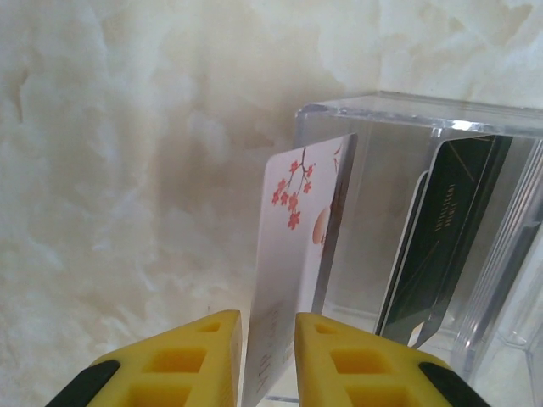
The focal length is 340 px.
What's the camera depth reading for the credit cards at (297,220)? Its depth is about 9.1 cm.
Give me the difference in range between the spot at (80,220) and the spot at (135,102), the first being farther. Roughly 3.4 cm farther from the camera.
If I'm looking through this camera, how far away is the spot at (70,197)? 18.6 cm, roughly.
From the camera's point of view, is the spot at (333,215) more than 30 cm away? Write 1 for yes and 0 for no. 0
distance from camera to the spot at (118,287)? The spot at (118,287) sits about 20.4 cm away.
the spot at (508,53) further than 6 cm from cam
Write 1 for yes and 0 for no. 1
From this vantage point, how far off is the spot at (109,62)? That's 15.3 cm.
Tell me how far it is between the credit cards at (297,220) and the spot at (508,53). My estimate is 10.2 cm.
